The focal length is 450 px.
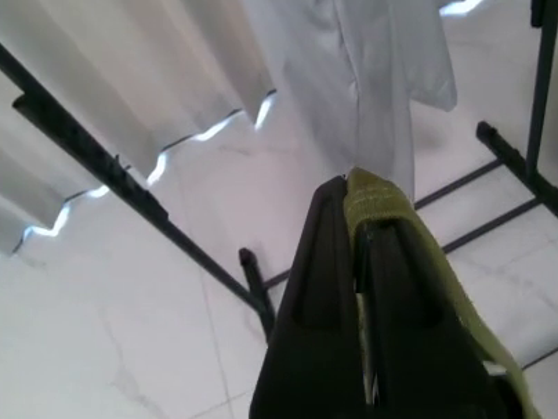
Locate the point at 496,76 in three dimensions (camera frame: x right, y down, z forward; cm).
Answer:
(61.6, -37.6, 121.1)

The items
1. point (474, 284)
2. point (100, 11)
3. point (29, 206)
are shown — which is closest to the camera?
point (474, 284)

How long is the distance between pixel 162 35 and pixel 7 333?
38.19 inches

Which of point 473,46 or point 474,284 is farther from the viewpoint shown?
point 473,46

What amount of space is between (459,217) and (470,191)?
0.079 meters

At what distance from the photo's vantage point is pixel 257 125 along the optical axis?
4.681 feet

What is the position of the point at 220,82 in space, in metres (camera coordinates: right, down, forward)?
(-0.175, -0.385, 1.356)

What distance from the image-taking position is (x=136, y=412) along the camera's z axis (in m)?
1.073

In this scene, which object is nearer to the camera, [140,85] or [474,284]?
[474,284]

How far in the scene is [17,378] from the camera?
1.257 metres

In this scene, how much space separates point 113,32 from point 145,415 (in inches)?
37.07

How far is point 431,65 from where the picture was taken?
78.5cm

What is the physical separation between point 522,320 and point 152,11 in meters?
1.123

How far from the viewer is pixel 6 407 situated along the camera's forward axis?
4.003ft

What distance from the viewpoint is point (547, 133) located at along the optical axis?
1057 mm

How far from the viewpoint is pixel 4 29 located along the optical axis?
1.047m

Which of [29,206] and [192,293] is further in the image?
[29,206]

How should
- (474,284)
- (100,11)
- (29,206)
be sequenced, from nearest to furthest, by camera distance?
(474,284)
(100,11)
(29,206)

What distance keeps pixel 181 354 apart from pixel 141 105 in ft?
2.373

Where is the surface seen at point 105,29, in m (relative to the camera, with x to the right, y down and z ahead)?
(-0.436, -0.454, 1.142)

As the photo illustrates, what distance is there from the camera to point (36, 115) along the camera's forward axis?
543 mm

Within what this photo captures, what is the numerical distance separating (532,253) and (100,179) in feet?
2.814

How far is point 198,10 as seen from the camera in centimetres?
115.6
